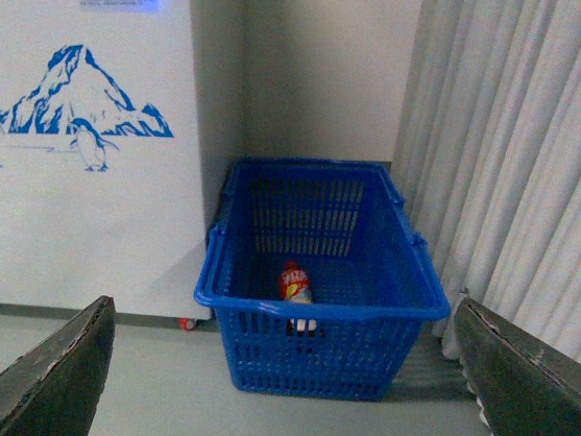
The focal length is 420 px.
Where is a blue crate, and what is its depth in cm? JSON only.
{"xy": [325, 356], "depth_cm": 65.0}
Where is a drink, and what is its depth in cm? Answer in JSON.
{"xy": [296, 283], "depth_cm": 83.6}
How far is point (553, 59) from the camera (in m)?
0.478
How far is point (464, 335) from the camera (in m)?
0.097
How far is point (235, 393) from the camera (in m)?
0.735
